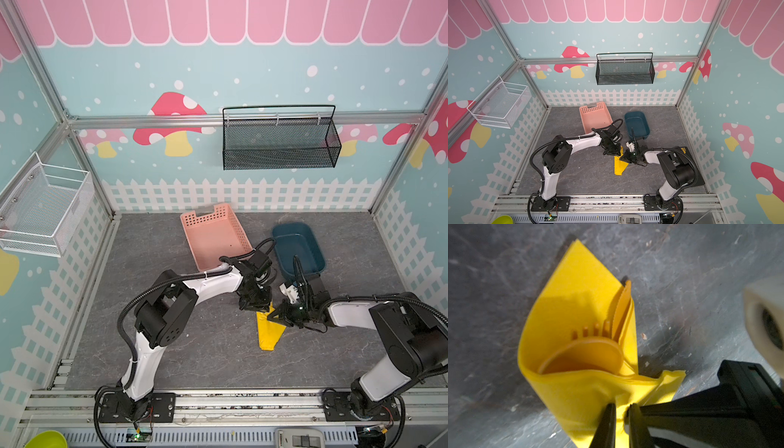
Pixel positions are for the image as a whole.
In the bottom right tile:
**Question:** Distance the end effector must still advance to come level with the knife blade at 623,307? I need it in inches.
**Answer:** 0.6 in

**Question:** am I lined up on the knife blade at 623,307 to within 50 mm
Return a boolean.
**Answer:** False

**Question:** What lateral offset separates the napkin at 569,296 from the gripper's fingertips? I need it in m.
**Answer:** 0.023 m left

